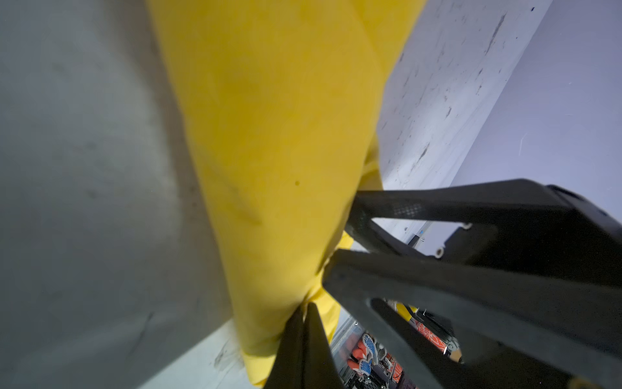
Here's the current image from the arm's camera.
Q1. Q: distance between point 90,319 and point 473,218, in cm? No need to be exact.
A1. Just about 12 cm.

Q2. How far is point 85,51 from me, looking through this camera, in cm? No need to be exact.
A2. The depth is 3 cm.

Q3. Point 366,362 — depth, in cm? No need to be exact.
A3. Depth: 67 cm.

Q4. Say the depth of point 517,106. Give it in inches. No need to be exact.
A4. 18 in or so.

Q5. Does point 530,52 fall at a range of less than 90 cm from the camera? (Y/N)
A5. Y

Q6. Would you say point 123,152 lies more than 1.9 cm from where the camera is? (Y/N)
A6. Y

